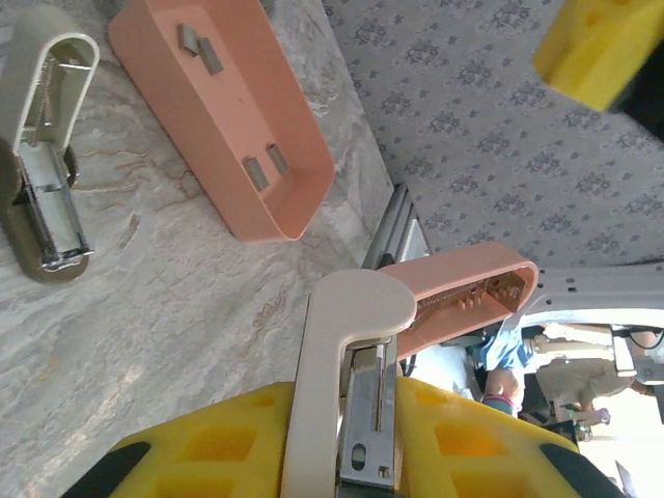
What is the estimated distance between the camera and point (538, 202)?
681mm

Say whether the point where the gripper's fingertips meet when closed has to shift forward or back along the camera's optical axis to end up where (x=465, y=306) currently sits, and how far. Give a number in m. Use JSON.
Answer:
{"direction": "forward", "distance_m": 0.044}

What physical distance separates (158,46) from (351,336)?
0.217 metres

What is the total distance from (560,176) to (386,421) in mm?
688

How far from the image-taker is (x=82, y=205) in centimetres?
20.6

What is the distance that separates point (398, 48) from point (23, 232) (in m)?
0.581

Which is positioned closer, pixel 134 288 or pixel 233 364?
pixel 134 288

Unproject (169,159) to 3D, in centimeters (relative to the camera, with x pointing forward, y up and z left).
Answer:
(26.4, 5.9, 10.9)

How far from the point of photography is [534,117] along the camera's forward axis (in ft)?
2.013

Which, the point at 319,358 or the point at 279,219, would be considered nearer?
the point at 319,358

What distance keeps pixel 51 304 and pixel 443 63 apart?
0.600 metres

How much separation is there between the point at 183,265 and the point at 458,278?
19.4 centimetres

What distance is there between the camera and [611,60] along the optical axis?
14.0 cm

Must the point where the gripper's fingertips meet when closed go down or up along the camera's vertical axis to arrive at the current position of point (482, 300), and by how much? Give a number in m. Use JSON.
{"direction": "up", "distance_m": 0.018}

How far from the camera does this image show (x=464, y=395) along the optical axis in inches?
30.39

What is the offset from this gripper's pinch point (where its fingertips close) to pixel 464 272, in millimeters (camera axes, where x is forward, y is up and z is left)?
(25, 28, -35)

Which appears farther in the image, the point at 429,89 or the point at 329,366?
the point at 429,89

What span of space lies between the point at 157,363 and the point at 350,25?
57.7cm

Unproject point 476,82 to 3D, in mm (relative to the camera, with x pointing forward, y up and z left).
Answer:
(612, 253, -211)

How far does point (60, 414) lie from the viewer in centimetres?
17.9

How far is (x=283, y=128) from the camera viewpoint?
0.368m

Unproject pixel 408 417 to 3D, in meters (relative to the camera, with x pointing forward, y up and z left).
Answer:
(0.072, -0.030, -0.013)

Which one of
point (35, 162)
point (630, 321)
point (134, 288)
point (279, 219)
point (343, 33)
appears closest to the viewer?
point (35, 162)

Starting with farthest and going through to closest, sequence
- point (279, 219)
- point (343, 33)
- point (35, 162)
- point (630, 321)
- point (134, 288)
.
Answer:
point (343, 33)
point (630, 321)
point (279, 219)
point (134, 288)
point (35, 162)

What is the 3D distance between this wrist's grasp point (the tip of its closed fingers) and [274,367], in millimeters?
235

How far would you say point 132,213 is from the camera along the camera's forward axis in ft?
0.760

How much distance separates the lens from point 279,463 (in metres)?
0.063
